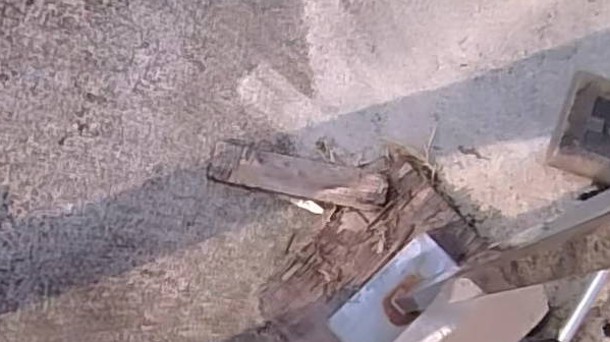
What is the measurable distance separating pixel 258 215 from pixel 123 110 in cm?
26.4

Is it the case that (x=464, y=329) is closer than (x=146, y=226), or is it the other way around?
(x=464, y=329)

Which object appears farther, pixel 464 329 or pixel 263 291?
pixel 263 291

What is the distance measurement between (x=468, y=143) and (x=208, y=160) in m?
0.386

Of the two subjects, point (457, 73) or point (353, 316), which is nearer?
point (353, 316)

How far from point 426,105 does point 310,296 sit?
33.3 centimetres

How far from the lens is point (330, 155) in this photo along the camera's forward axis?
3.090 ft

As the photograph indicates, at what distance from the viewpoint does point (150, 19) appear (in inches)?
39.73

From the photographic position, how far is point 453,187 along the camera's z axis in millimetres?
931

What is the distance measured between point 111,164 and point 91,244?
0.400 feet

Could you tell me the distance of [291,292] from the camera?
2.898ft

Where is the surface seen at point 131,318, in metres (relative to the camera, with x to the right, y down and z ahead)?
(-0.243, 0.206, 0.899)

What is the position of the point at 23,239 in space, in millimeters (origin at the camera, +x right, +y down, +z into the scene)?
(-407, 100, 929)

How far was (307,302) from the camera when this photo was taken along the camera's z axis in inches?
34.77

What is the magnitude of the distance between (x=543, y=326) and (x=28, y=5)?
3.001 ft

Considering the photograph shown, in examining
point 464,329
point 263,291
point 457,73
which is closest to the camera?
point 464,329

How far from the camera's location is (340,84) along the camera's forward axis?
0.973m

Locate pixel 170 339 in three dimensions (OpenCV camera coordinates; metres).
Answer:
(-0.187, 0.234, 0.891)

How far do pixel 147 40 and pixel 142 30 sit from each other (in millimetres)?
19

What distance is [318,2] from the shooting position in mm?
1006

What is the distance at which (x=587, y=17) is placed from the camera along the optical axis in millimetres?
993

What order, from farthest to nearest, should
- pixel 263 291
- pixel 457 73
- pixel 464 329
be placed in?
1. pixel 457 73
2. pixel 263 291
3. pixel 464 329

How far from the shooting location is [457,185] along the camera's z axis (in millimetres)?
933
